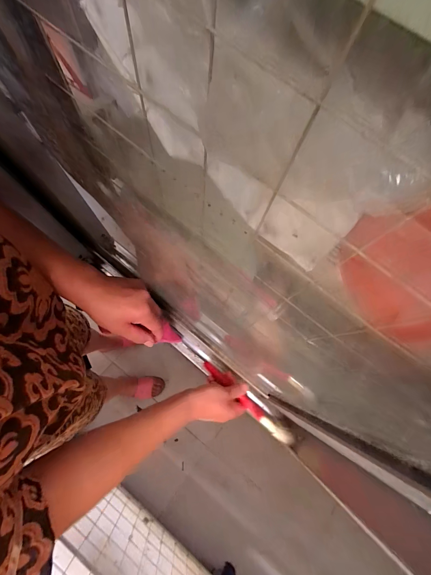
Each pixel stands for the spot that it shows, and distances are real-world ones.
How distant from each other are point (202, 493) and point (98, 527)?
1.539 ft

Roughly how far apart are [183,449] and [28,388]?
1.104 meters

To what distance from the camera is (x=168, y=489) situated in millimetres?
1070

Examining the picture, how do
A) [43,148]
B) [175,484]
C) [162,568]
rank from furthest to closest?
1. [175,484]
2. [162,568]
3. [43,148]

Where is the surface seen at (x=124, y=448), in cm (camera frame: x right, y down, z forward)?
(-11.8, 20.9, 32.2)

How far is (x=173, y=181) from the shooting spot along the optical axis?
14.81 inches

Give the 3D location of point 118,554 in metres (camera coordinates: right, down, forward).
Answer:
(-0.282, 0.773, 0.718)

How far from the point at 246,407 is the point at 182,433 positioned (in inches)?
33.32

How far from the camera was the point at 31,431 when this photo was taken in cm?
22.7

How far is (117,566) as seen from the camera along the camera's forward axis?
2.252 feet

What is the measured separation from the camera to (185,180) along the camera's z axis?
1.222 ft

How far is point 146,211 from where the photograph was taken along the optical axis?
428 millimetres

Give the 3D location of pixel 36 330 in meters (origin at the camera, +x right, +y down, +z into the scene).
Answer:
(-0.207, 0.049, 0.286)

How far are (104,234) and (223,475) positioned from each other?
3.614 ft

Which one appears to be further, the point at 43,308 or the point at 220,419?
the point at 220,419

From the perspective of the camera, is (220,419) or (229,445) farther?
(229,445)

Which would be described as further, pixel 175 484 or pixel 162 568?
pixel 175 484

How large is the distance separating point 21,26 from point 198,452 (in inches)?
52.04

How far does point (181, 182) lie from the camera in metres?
0.375

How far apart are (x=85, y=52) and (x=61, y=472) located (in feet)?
1.345

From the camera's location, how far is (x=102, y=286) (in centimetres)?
33.7

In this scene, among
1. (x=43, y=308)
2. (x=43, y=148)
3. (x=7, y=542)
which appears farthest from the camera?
(x=43, y=148)

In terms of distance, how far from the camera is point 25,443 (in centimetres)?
22.2
